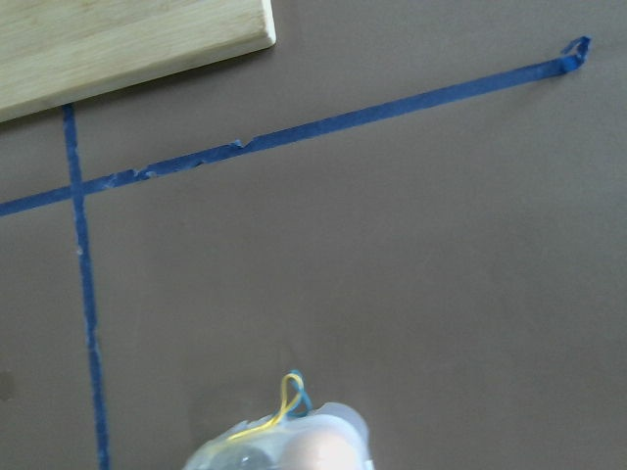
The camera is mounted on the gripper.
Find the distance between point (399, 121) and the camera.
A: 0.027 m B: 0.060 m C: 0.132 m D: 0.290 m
D
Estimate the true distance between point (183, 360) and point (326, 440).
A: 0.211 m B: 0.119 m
B
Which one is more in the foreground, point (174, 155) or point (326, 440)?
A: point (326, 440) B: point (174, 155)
A
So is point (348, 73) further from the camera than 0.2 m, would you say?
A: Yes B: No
A
